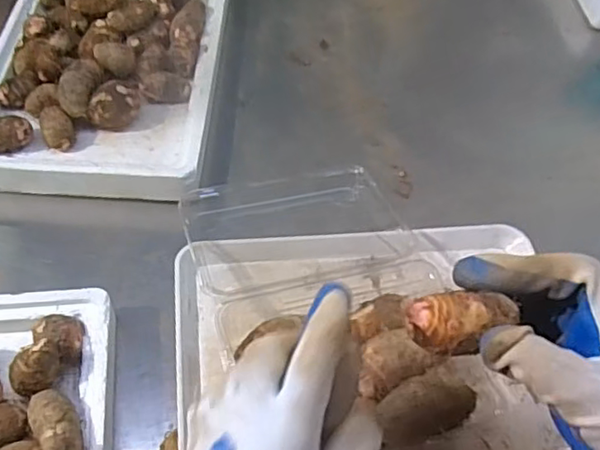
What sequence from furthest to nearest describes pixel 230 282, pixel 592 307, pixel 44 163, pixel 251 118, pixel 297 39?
pixel 297 39
pixel 251 118
pixel 44 163
pixel 230 282
pixel 592 307

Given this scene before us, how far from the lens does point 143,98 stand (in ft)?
2.511

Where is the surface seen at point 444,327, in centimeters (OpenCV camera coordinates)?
(7.0, 5.1, 30.6)

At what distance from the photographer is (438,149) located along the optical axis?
30.98 inches

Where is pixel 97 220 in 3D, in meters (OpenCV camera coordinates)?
(-0.233, -0.006, 0.658)

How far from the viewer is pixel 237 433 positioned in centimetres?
27.6

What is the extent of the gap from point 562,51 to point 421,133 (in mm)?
316

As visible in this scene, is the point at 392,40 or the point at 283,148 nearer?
the point at 283,148

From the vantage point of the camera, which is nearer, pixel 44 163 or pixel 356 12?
pixel 44 163

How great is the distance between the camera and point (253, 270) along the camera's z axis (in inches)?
19.91

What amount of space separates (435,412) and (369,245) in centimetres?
18.1

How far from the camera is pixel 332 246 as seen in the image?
0.519 metres

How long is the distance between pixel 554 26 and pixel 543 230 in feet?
1.400

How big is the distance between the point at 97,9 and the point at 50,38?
0.080 m

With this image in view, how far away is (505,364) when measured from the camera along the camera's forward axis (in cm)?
29.6

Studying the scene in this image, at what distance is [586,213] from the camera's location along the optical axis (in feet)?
2.381

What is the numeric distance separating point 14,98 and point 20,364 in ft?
1.317

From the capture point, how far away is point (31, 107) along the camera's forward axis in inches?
28.51

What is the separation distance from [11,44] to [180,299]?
1.730 ft

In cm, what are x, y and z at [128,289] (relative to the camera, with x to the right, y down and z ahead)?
(-18.3, 6.8, 61.1)

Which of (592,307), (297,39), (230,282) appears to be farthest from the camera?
(297,39)

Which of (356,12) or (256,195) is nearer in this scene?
(256,195)

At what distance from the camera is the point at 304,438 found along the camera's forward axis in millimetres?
270
